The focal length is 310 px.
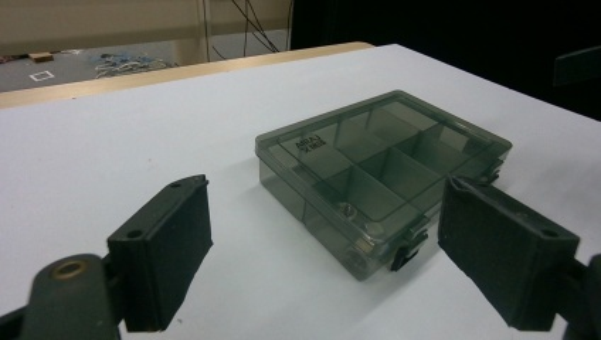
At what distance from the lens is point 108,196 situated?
10.46 inches

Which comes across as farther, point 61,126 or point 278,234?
point 61,126

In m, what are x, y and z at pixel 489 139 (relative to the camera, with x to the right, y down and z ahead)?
(0.181, -0.028, 0.290)

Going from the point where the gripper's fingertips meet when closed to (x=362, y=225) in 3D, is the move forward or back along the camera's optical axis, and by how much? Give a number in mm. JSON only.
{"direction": "forward", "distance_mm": 81}

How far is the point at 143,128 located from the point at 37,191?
12.3 cm

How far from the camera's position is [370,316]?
0.191 meters

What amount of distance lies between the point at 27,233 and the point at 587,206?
1.540 feet

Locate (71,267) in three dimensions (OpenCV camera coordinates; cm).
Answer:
(-4.6, 2.0, 6.1)

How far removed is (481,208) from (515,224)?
11mm

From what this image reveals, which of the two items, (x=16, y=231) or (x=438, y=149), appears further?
(x=438, y=149)

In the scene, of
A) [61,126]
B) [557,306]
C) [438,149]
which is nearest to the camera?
[557,306]

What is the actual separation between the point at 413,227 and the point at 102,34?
4.349 ft

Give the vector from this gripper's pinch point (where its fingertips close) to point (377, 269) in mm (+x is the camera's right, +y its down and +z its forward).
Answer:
(43, 62, 97)

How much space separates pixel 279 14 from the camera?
154.3 cm

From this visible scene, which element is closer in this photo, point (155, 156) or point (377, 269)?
point (377, 269)

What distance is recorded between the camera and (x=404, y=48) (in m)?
0.622

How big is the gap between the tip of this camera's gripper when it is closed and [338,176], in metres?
0.126

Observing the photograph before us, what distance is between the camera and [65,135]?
33.8cm

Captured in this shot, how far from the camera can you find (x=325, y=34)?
1330 millimetres

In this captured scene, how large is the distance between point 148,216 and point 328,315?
153 mm

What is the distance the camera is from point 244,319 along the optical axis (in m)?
0.187

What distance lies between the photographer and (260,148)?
0.257 m

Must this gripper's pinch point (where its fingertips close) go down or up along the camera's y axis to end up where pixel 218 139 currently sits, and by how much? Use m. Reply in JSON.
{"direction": "up", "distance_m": 0.040}

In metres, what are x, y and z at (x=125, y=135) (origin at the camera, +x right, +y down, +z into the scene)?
(-0.195, -0.038, 0.343)

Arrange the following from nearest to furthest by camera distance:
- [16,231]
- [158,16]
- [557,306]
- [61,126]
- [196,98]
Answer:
[557,306]
[16,231]
[61,126]
[196,98]
[158,16]

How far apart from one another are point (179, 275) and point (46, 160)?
316 mm

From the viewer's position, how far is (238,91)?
44.4 cm
